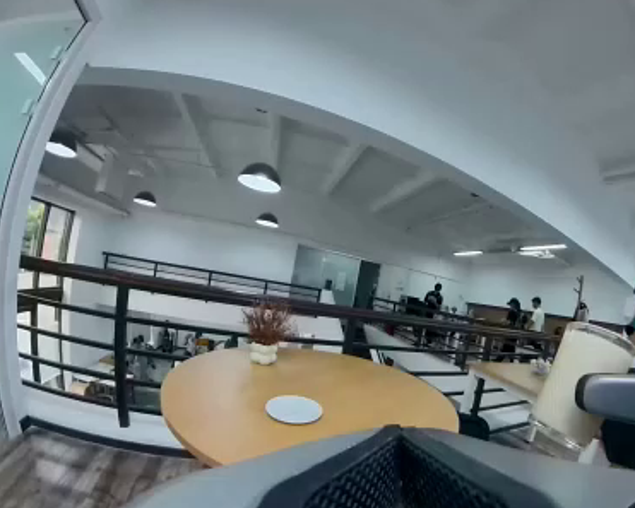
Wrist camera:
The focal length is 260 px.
How far is the spot at pixel (358, 168) from where the picture was taken? Report lengths in m.
The camera's distance to the spot at pixel (358, 168) comes out to 5.64 m.
I want to know how far the cup near (569, 382) is from the camera. Report lengths in m.
Relative to the camera, the cup near (569, 382) sits at a depth of 0.10 m.
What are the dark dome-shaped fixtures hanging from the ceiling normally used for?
They are used to light the room.
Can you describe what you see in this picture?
A round wooden table with a small plant and a white disc on it stands beside a dark railing on an upper level, with hanging lamps and a few people in the background.
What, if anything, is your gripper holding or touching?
A clear, cylindrical cup-like container
